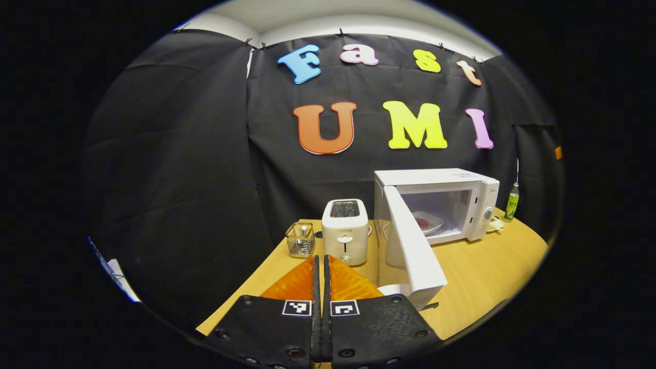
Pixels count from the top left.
depth at the point at (354,288): 9 centimetres
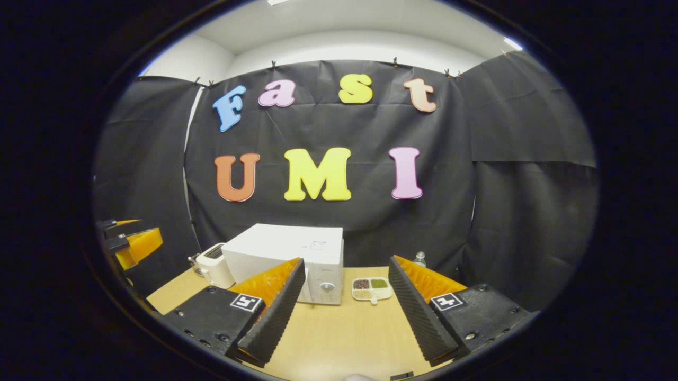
depth at the point at (381,229): 86 centimetres
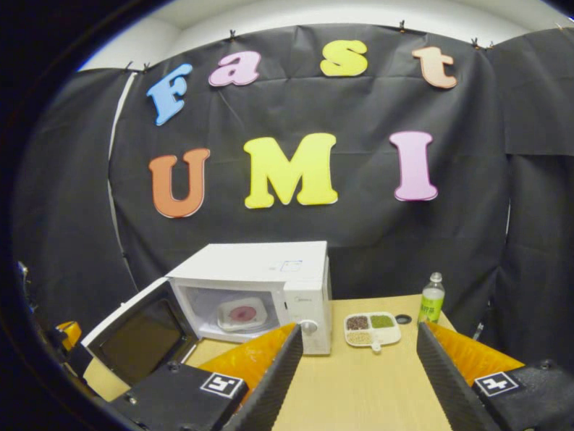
depth at the point at (222,362): 9 centimetres
